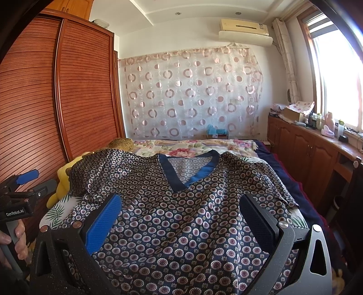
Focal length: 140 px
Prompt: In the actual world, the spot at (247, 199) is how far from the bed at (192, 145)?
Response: 136.2 centimetres

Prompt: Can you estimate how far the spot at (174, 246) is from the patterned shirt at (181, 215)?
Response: 8.9 centimetres

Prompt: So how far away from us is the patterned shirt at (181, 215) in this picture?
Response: 27.0 centimetres

